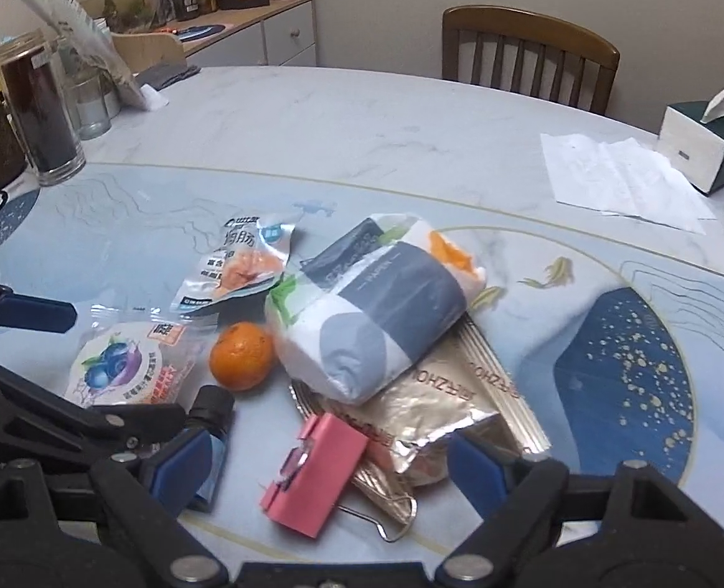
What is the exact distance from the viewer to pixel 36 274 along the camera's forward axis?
0.32m

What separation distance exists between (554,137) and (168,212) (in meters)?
0.40

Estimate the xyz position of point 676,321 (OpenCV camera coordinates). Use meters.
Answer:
(0.227, 0.015, 0.278)

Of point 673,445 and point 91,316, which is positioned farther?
point 91,316

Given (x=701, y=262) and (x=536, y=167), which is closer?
(x=701, y=262)

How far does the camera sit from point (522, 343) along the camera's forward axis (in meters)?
0.27

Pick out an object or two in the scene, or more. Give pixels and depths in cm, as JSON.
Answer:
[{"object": "pink binder clip", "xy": [313, 478], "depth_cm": 17.5}]

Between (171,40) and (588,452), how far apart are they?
795 millimetres

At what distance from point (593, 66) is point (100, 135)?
104.5 cm

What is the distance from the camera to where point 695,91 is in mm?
898

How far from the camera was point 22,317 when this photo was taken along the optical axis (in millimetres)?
196

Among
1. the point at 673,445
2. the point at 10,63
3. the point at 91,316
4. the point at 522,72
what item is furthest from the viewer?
the point at 522,72

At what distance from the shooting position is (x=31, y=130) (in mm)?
380

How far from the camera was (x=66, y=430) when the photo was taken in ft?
0.42

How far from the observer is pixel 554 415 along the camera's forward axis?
9.02 inches

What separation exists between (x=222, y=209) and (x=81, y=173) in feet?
0.70

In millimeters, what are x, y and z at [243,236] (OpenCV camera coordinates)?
(-81, -40, 311)

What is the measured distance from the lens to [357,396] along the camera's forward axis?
19.3cm
